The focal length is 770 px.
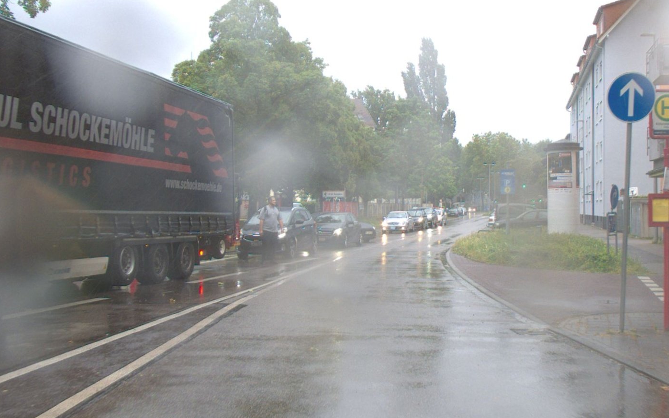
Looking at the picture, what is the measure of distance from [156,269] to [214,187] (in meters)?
3.54

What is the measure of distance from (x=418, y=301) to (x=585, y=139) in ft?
14.5

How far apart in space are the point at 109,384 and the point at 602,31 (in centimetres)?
691

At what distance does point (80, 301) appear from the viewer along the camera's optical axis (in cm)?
1245

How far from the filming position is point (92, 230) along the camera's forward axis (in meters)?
13.0

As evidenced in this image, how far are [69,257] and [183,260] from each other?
12.5ft

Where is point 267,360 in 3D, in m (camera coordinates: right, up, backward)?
(-0.65, -1.41, -7.60)

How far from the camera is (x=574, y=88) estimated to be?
31.3ft

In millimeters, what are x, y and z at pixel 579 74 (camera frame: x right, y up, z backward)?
(3074, 1613, -9549)

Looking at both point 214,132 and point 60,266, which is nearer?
point 60,266

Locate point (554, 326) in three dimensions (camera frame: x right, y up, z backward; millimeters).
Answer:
(3061, -1558, -10630)

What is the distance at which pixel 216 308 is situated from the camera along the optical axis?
11323mm

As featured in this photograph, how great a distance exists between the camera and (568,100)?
9.59 metres

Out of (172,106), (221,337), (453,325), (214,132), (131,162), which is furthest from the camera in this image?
(214,132)

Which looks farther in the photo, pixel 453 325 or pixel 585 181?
pixel 453 325

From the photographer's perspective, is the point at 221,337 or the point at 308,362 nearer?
the point at 308,362

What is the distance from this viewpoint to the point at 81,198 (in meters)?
13.1

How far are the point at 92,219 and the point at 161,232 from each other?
8.58 feet

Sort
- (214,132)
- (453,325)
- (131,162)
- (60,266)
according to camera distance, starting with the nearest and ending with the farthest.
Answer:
1. (453,325)
2. (60,266)
3. (131,162)
4. (214,132)

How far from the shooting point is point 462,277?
59.9 ft

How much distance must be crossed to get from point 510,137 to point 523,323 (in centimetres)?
226

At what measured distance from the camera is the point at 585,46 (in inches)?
374

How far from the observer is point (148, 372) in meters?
7.07
